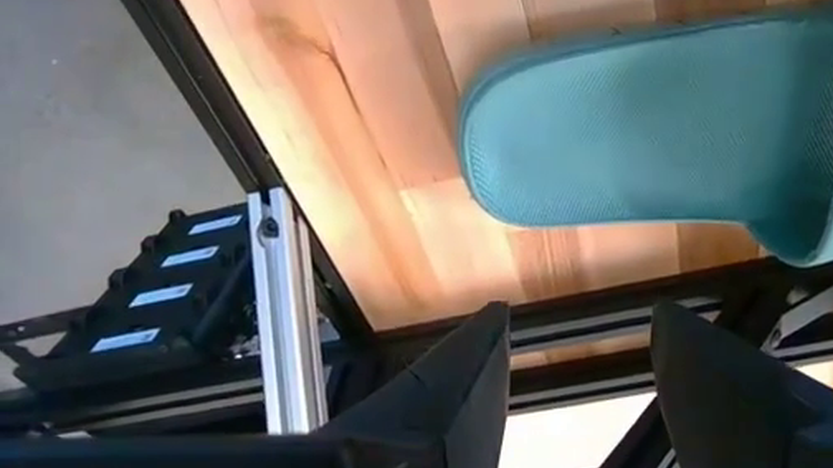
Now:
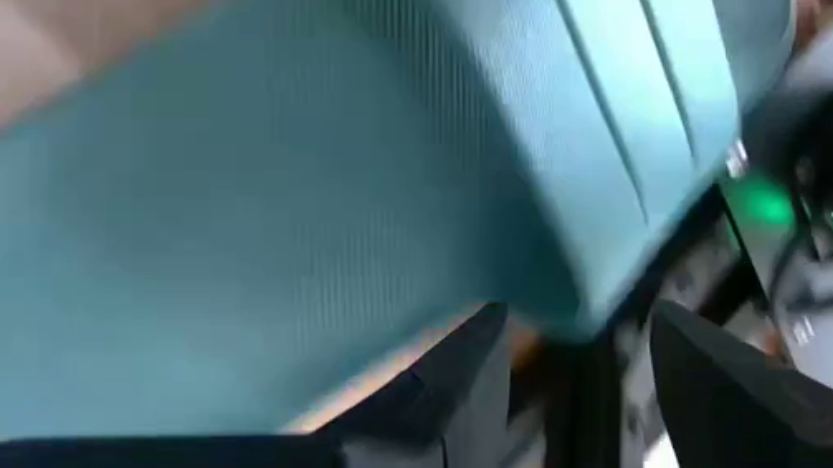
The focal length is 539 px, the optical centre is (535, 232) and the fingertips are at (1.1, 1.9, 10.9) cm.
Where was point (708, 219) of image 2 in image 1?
out of view
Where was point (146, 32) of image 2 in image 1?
[696, 13]
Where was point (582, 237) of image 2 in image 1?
[831, 217]
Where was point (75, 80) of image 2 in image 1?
[653, 21]
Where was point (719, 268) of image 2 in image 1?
out of view
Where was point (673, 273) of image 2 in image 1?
out of view
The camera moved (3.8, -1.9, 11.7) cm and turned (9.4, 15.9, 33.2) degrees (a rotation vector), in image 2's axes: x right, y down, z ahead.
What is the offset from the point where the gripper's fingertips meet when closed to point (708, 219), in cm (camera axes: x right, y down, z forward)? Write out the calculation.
Match in image 1: out of view, so can't triangulate
Estimated depth ≈ 22.2 cm
Right of the camera = (x - centre x) · depth / focal length = (708 - 535) · 22.2 / 539 = 7.1 cm
Down from the camera = (y - centre y) · depth / focal length = (219 - 232) · 22.2 / 539 = -0.5 cm
From the fingertips = (right, down, depth) - fingertips = (7.1, -0.5, 22.2) - (1.1, 1.9, 10.9) = (6.0, -2.4, 11.3) cm
Between the fingers? no
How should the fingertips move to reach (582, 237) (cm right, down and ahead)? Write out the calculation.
Match in image 1: (831, 217)
Lens distortion: too large to triangulate
Estimated depth ≈ 14.1 cm
Right of the camera = (x - centre x) · depth / focal length = (582 - 535) · 14.1 / 539 = 1.2 cm
Down from the camera = (y - centre y) · depth / focal length = (237 - 232) · 14.1 / 539 = 0.1 cm
From the fingertips = (right, down, depth) - fingertips = (1.2, 0.1, 14.1) - (1.1, 1.9, 10.9) = (0.1, -1.8, 3.2) cm
Between the fingers? no
